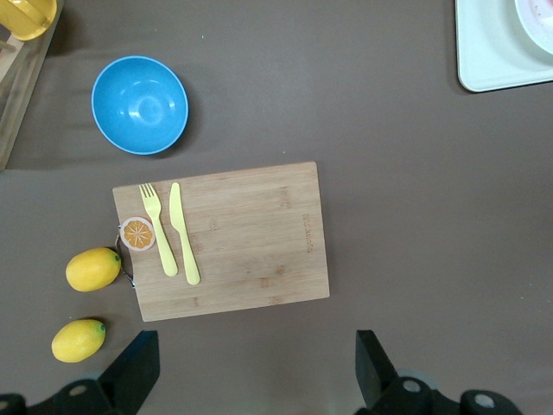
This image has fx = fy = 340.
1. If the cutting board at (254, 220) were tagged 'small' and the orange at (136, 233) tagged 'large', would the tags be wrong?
yes
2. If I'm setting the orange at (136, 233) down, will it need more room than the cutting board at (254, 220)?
no
